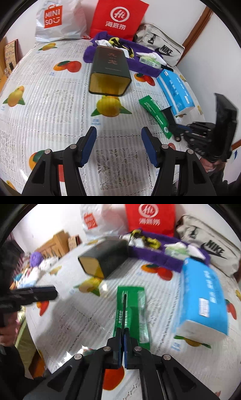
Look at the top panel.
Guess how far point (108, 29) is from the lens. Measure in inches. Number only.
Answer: 13.1
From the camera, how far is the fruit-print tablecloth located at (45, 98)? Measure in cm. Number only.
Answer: 15.1
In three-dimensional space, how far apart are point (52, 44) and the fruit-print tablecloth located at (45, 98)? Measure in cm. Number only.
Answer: 28.2
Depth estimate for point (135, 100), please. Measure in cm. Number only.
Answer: 23.0
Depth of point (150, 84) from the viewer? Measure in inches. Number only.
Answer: 11.5
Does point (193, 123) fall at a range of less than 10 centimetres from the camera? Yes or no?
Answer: no
